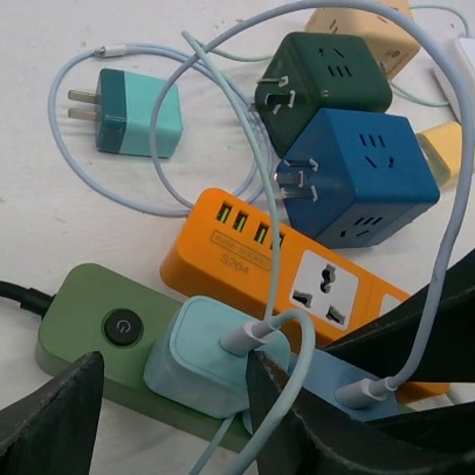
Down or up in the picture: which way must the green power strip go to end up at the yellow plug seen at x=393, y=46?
up

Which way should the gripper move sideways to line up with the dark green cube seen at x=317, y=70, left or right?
right

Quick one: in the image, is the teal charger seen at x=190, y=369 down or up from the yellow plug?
down

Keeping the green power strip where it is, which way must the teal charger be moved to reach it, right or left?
left

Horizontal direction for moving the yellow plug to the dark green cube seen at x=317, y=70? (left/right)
left

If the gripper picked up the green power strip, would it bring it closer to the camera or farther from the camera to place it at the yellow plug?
farther

